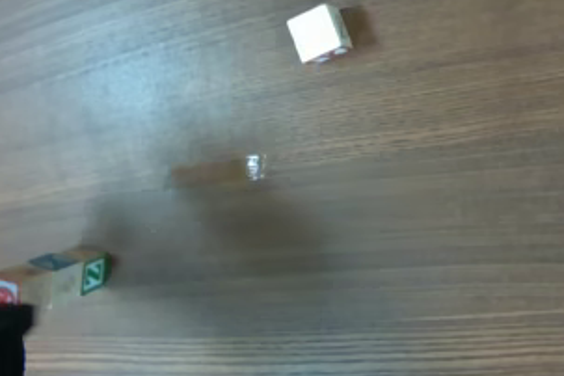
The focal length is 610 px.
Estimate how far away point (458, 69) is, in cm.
40.4
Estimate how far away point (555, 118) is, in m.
0.387
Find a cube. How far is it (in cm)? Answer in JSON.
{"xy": [317, 26], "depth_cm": 40.4}
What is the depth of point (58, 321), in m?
0.526
